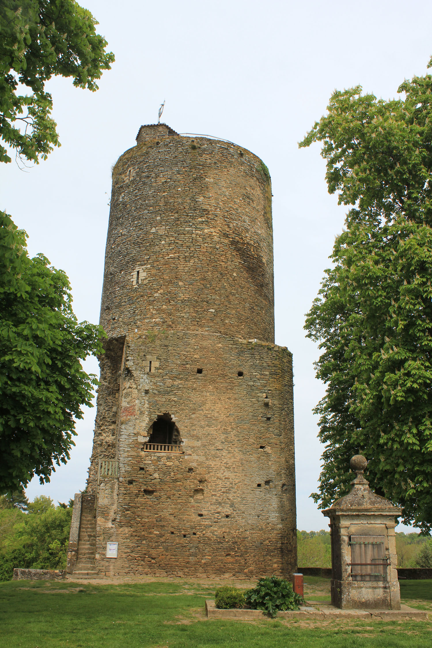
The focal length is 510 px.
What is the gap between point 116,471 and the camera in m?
14.0

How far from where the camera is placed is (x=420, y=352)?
11.3m

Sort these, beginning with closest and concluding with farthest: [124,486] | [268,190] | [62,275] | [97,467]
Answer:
[62,275] → [124,486] → [97,467] → [268,190]

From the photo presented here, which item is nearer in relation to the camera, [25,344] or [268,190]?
[25,344]

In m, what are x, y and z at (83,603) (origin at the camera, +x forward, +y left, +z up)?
(9.66, 2.53, -5.34)

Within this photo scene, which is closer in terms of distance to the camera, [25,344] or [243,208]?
[25,344]

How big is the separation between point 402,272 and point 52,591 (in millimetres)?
10724

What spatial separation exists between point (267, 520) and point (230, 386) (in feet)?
13.0

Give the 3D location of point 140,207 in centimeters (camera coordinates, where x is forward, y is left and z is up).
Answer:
(1747, 260, 401)

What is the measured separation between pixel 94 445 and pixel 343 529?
992cm

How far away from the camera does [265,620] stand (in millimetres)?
8125

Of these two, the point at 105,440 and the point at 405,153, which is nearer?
the point at 405,153

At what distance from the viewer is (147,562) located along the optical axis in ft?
43.5

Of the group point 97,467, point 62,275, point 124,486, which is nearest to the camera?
point 62,275

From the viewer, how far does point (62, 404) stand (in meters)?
9.66

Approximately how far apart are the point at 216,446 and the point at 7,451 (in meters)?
6.76

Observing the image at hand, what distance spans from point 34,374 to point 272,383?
853 cm

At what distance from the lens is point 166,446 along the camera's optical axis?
1455 cm

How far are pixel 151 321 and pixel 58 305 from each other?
16.5 feet

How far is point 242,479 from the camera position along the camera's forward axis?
14.5 m

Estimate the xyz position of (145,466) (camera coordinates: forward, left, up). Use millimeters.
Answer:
(14031, 1942, -3961)

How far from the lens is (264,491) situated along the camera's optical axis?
14633mm

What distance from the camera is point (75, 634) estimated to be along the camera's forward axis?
722 centimetres
